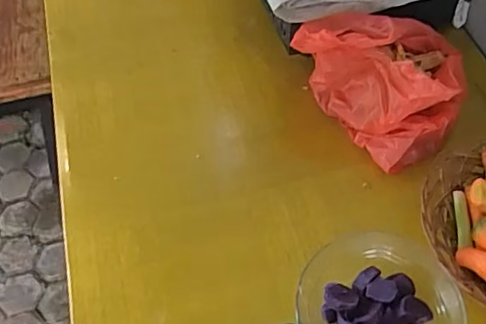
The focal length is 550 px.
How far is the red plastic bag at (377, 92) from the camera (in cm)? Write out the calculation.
Opposite edges: (304, 23), (434, 152)
True size ≈ 23.1 cm
Size in the image = √((434 − 304)² + (152 − 23)²) = 183 px
Depth = focal length × true size / size in the image = 550 × 23.1 / 183 = 69.4 cm
